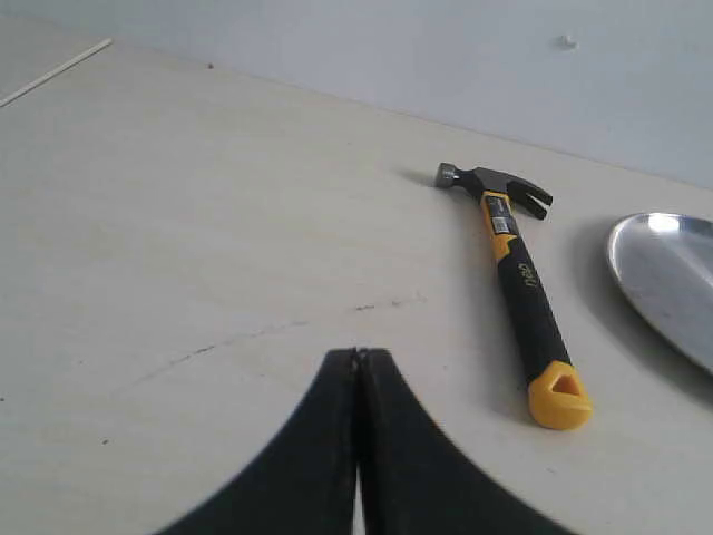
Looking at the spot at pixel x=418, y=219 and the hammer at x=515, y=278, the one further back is the spot at pixel x=418, y=219.
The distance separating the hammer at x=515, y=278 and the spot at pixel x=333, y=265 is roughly 5.3 inches.
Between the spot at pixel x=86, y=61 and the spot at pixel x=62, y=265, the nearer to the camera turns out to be the spot at pixel x=62, y=265.
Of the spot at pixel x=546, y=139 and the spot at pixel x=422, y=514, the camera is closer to the spot at pixel x=422, y=514.
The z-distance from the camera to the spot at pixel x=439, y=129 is 26.0 inches.
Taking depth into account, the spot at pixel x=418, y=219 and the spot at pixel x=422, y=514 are 17.0 inches apart.
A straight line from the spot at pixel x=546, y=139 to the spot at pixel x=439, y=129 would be 5.3 inches long.
